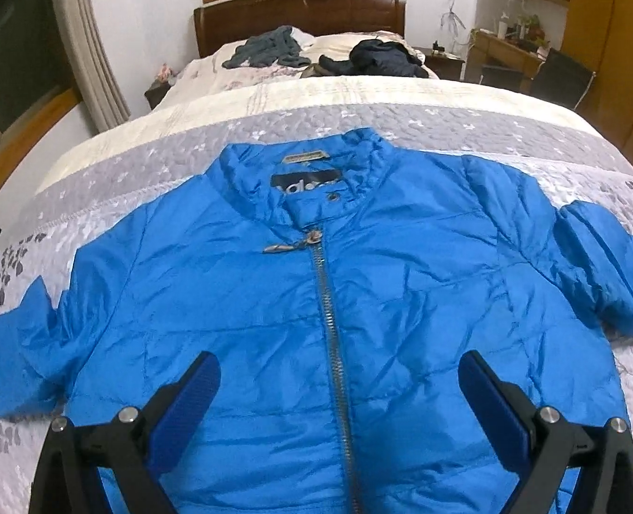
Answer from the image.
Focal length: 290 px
the blue jacket at column 339, row 296–the bed at column 386, row 107 distance: 33.8 centimeters
closer one (the blue jacket at column 339, row 296, the spot at column 158, row 68): the blue jacket at column 339, row 296
farther item, the bed at column 386, row 107 vs the spot at column 323, row 277: the bed at column 386, row 107
real distance the spot at column 229, row 419 to the spot at column 323, row 277: 11.8 centimeters
farther one between the spot at column 98, row 268 and the spot at column 518, row 347: the spot at column 98, row 268
